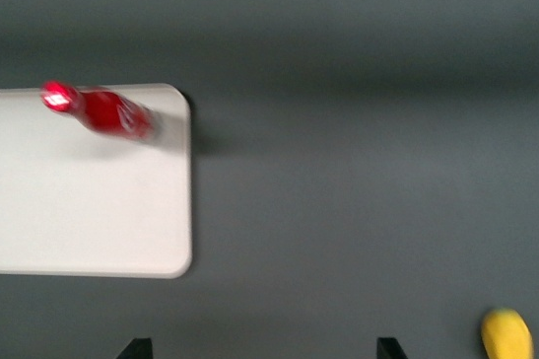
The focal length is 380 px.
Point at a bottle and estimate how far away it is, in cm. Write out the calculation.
Position in the image: (101, 109)
Endpoints: (89, 129), (107, 90)
Span in the image = √((107 - 89)² + (129 - 90)²) = 43 px
Real span ≈ 4.6 cm
Depth = focal length × real span / span in the image = 380 × 4.6 / 43 = 40.7 cm
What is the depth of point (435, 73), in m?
0.496
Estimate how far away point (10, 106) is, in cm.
54.8
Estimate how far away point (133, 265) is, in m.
0.544
